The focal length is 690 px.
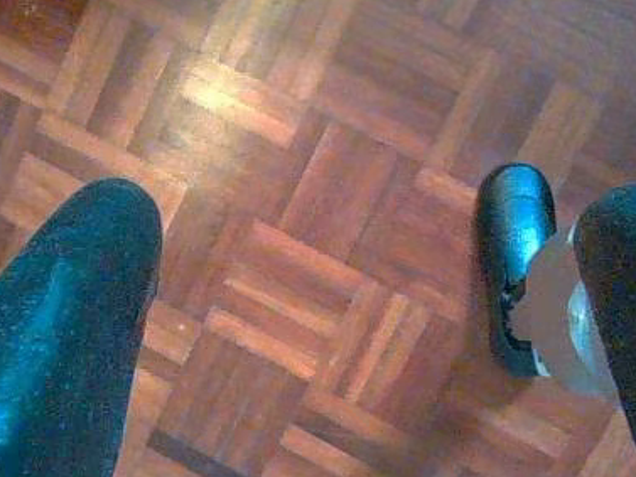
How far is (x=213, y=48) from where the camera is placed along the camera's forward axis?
63.9 cm

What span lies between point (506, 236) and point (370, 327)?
6.25 inches

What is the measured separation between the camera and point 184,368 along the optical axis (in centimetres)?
68.5

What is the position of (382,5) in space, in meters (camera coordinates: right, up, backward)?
(0.059, 0.214, -0.619)

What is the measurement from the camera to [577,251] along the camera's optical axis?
0.11m

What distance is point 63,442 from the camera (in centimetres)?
6.5

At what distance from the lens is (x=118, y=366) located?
8.0 centimetres

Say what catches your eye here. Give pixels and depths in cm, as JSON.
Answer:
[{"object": "parquet floor", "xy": [333, 36], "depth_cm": 62.8}]

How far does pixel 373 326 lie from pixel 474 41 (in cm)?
28.1

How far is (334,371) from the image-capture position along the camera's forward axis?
2.193 feet

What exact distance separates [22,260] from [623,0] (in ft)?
2.10

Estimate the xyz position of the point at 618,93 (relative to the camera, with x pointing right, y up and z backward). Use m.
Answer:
(0.269, 0.130, -0.606)

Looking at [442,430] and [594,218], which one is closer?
[594,218]

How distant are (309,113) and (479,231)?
0.19 metres

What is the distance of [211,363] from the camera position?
681 millimetres

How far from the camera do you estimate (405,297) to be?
650mm

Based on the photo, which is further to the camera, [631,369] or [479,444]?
[479,444]

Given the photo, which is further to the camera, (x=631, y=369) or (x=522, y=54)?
(x=522, y=54)
